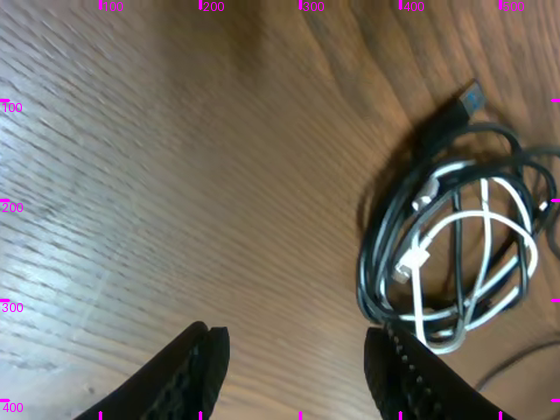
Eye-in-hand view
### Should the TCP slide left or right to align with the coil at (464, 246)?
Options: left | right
right

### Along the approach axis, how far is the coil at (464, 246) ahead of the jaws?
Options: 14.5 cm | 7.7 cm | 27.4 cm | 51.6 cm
14.5 cm

